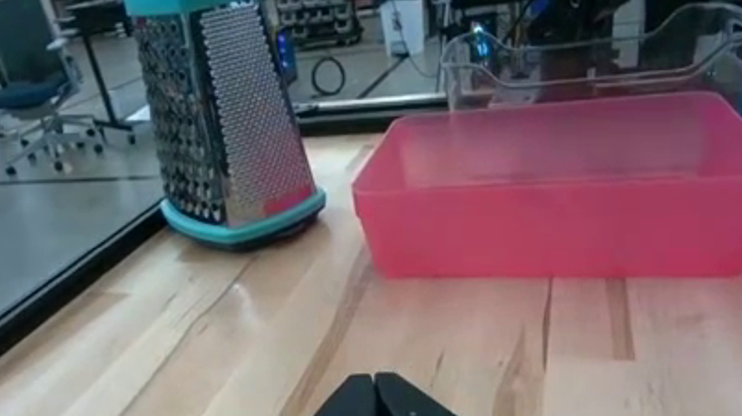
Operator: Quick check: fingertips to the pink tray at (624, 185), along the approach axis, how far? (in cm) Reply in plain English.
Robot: Along the gripper's pointing direction, the pink tray lies ahead of the fingertips by 24.5 centimeters.
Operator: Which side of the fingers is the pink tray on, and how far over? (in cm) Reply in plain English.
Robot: The horizontal offset in the image from the tool tip to the pink tray is 16.3 centimeters to the right.
